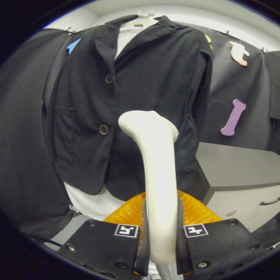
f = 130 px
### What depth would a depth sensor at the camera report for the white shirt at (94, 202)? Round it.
30 cm.

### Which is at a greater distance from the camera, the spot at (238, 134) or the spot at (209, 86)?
The spot at (238, 134).

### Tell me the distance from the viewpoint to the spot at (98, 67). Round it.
23 cm.

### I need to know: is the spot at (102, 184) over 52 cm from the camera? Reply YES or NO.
NO.

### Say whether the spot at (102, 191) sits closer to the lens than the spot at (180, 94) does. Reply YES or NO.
NO.

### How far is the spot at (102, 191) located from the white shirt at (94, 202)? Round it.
6 cm.

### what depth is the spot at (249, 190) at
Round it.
17 cm.

